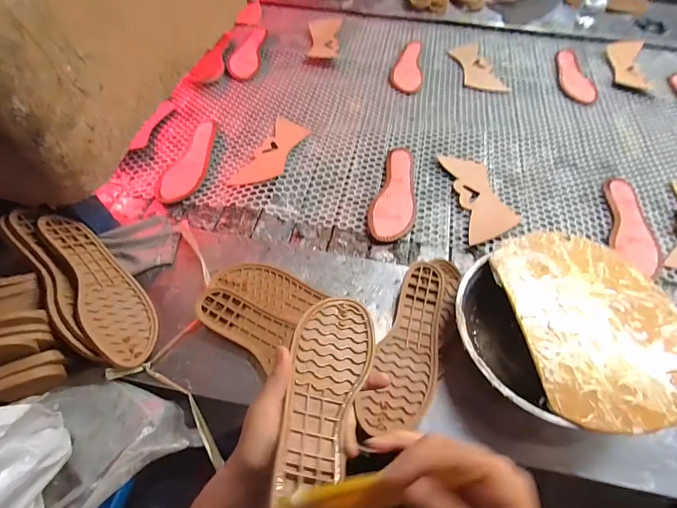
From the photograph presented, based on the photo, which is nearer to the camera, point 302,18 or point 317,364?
point 317,364

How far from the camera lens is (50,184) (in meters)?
0.434

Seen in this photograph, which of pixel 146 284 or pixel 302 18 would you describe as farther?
pixel 302 18

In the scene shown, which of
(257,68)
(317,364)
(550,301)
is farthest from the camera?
(257,68)

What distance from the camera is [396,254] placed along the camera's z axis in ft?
1.900

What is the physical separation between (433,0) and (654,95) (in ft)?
1.997

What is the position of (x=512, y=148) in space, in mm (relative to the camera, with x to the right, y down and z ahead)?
(357, -216, 730)

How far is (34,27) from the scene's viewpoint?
365 millimetres

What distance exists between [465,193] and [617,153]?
1.199ft

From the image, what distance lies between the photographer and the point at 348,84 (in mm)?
850

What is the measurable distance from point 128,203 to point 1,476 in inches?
17.85

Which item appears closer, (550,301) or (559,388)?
(559,388)

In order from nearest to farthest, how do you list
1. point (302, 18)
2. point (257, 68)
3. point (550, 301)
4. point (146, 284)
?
point (550, 301) → point (146, 284) → point (257, 68) → point (302, 18)

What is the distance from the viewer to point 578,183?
2.198ft

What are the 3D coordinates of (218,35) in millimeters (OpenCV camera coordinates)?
(-231, -421, 684)

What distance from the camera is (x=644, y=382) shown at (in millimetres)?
372

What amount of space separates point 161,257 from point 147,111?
22.4 cm

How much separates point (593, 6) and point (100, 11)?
1156mm

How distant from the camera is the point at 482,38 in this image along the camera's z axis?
38.09 inches

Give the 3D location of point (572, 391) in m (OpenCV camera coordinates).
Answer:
(0.244, 0.144, 0.372)

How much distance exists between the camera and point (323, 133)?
2.391 feet

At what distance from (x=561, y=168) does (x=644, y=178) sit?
0.504 ft

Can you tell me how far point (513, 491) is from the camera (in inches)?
8.12
